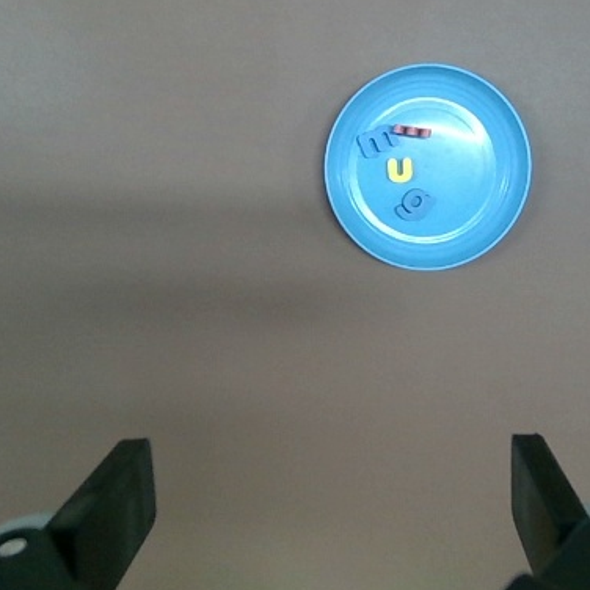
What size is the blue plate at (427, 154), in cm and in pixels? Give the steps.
Real size ≈ 19.7 cm
Edge pixels: (325, 167), (531, 167)
Size in pixels = 531 - 325 = 206 px
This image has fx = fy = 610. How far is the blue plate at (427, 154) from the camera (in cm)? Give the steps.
Depth = focal length * real size / size in pixels = 610 * 19.7 / 206 = 58.3 cm
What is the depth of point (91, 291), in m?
0.627
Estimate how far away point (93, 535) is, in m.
0.117
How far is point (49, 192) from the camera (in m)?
0.613
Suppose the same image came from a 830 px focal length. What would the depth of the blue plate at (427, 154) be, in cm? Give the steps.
Depth = focal length * real size / size in pixels = 830 * 19.7 / 206 = 79.4 cm
